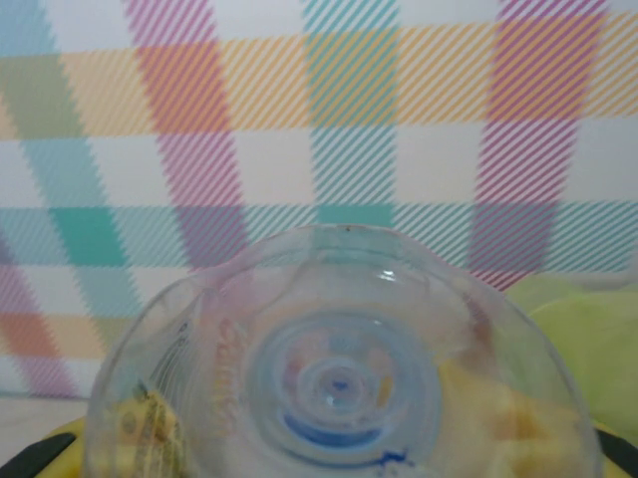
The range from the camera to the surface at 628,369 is 0.360 m.
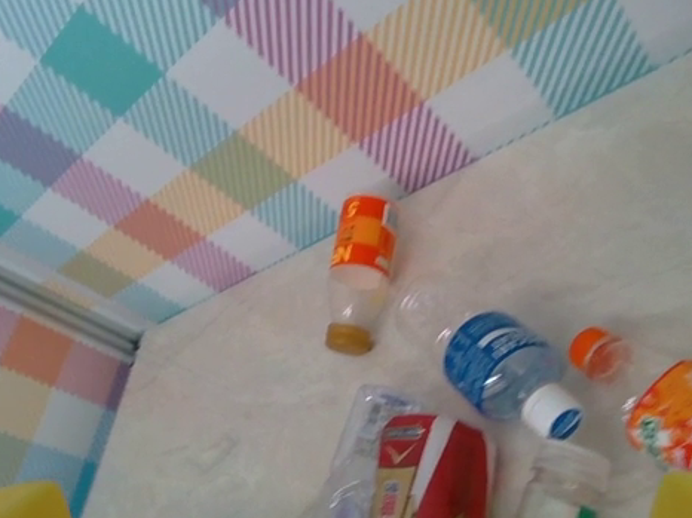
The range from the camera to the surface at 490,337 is 0.374 m.
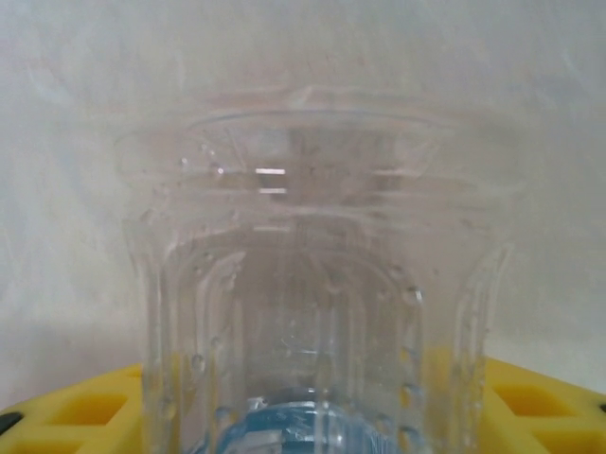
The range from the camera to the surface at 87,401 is 0.071 m.
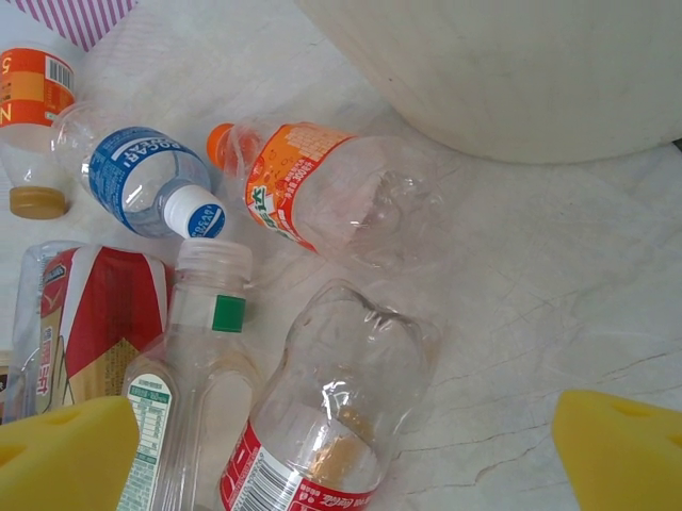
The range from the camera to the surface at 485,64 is 0.120 m.
